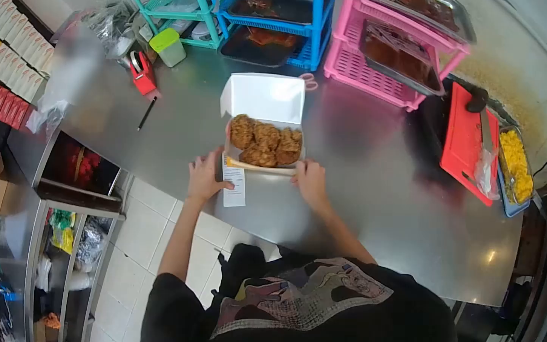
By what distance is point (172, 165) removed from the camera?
107.7 centimetres

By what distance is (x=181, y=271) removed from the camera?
38.0 cm

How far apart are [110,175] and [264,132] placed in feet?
4.86

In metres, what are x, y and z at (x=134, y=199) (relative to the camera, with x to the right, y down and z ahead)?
(-0.937, 0.200, 1.372)

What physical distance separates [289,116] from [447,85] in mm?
587

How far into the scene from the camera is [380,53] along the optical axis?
1.438 ft

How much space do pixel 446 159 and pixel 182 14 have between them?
874mm

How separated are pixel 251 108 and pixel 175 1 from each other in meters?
0.53

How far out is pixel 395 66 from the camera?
43.4 centimetres

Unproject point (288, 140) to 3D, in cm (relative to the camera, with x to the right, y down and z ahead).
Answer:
(3.5, -7.0, 53.7)

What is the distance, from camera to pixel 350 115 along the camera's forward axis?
0.68m

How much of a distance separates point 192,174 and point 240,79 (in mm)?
257

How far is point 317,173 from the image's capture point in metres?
0.48

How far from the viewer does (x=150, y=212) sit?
1.39 metres

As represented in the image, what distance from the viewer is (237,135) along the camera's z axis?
56.5cm

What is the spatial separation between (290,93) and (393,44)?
0.29 meters

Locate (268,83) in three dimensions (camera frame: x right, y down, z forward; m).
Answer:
(-0.009, -0.205, 0.521)

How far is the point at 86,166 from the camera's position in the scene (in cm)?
108.7
